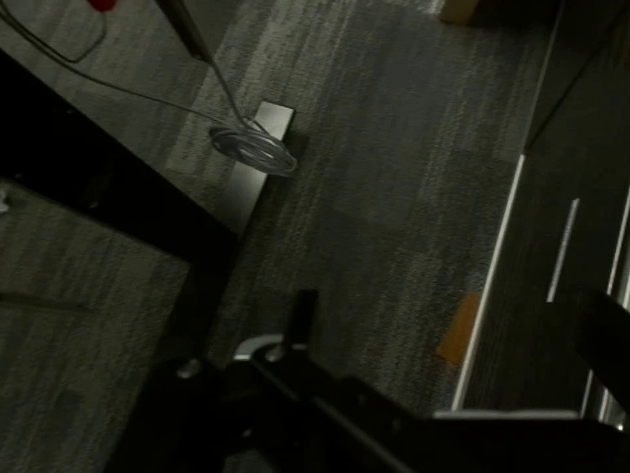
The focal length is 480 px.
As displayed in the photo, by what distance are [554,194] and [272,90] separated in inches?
26.21

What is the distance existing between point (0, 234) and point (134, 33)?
0.49 m

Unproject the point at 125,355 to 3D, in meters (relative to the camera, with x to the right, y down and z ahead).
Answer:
(-0.341, 0.215, 0.905)

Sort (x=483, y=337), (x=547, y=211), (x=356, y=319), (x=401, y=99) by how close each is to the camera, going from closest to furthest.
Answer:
(x=547, y=211), (x=483, y=337), (x=356, y=319), (x=401, y=99)

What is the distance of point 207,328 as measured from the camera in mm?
839

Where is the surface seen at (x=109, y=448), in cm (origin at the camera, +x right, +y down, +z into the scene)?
(-35.5, 37.0, 87.4)

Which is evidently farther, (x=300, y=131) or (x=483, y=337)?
(x=300, y=131)

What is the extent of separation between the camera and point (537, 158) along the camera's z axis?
0.59 metres

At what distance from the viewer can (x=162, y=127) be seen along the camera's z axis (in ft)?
3.29

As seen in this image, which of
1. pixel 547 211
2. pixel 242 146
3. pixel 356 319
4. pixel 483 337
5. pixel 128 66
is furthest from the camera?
pixel 128 66

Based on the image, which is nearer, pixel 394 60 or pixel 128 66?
pixel 394 60

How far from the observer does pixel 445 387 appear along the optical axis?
80.1cm

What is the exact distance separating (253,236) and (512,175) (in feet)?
1.61

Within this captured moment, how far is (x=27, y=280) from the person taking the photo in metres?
0.97

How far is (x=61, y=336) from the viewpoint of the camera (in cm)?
93.1

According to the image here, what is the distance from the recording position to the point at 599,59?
42.9 centimetres

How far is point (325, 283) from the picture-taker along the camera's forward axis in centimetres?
87.4

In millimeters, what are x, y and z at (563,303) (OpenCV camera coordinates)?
(173, 47, 322)

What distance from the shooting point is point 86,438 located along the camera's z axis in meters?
0.88

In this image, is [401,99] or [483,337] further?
[401,99]

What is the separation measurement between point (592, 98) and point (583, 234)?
0.533ft

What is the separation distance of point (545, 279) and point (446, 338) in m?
0.44

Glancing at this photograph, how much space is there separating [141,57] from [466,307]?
82.9 centimetres
